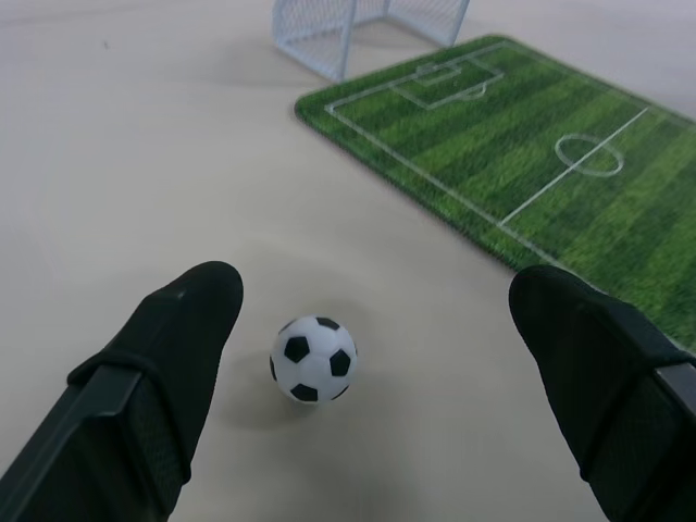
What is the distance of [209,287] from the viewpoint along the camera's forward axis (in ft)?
0.29

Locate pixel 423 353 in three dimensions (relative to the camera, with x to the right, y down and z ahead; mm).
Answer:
(22, 27, 127)

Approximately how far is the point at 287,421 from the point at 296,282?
0.154ft

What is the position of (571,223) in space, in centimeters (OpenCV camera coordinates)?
(9.2, -1.6, 17.6)

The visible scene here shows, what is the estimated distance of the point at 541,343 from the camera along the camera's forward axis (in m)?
0.09

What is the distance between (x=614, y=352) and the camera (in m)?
0.07

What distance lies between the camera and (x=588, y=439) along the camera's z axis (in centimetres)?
7.3

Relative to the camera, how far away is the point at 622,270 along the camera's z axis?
160 mm

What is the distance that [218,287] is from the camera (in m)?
0.09

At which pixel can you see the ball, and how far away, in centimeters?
(313,358), 10.4 centimeters

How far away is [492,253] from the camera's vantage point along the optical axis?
0.16 metres

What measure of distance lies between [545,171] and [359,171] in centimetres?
8.9

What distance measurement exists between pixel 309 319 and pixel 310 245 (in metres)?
0.05

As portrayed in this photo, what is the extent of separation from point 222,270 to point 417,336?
63 millimetres

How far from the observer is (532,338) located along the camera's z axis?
3.79 inches

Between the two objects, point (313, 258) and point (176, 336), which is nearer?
point (176, 336)

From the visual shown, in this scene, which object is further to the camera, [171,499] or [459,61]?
[459,61]

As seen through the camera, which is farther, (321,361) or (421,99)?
(421,99)
